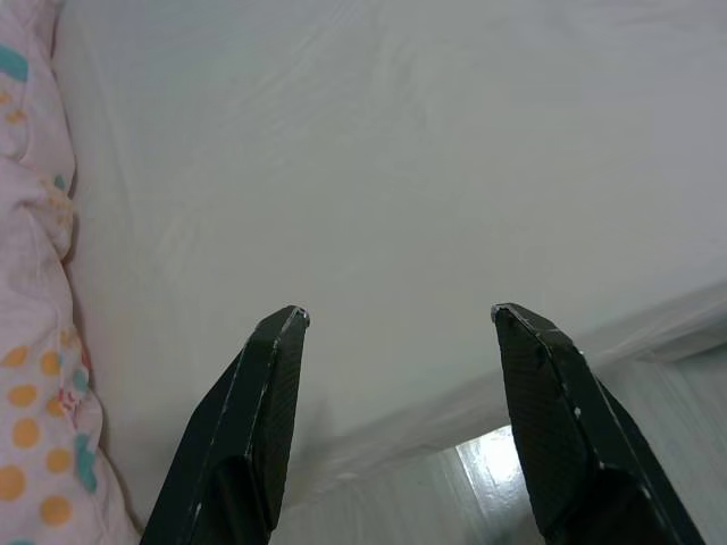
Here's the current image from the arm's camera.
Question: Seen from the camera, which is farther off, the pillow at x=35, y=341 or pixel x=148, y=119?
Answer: Pixel x=148, y=119

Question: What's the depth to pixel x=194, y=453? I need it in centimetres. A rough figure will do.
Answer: 7 centimetres

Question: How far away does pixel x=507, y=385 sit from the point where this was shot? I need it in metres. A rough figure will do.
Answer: 0.11 metres

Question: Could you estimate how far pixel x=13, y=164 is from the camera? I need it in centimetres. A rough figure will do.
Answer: 34 centimetres

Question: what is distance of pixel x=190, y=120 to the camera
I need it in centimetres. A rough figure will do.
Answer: 43 centimetres

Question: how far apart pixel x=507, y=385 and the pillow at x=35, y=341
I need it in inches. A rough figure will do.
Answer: 12 inches

